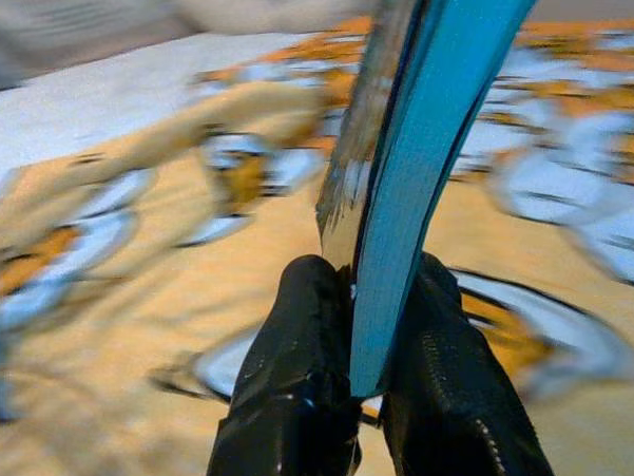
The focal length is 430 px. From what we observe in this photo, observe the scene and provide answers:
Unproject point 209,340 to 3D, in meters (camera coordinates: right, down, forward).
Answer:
(-0.077, 0.073, 0.308)

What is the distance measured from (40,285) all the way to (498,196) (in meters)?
0.407

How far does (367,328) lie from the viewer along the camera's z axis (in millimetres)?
66

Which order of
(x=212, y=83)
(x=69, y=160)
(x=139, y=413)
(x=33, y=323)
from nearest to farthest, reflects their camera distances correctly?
(x=139, y=413) → (x=33, y=323) → (x=69, y=160) → (x=212, y=83)

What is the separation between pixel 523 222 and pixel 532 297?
0.089 m

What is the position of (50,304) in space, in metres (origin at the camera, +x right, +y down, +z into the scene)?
(-0.222, 0.055, 0.359)

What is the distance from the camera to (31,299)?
35.6 centimetres

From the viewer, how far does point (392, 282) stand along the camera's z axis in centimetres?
6.3

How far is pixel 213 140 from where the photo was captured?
510mm

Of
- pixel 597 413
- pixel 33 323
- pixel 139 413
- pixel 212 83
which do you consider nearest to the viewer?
pixel 597 413

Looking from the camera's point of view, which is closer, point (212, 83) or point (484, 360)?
point (484, 360)

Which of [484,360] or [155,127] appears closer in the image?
[484,360]

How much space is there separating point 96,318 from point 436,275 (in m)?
0.348

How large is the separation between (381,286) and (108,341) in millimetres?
326

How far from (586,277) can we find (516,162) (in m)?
0.179

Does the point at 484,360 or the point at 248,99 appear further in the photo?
the point at 248,99

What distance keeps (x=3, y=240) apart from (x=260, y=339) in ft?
1.573

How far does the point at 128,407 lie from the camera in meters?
0.286

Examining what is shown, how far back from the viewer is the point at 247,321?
31.4 cm

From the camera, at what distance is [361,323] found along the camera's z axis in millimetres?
66

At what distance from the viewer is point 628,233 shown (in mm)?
328

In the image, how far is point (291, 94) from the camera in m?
0.566

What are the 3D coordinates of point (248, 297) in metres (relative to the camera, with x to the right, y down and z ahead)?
(-0.053, 0.046, 0.335)
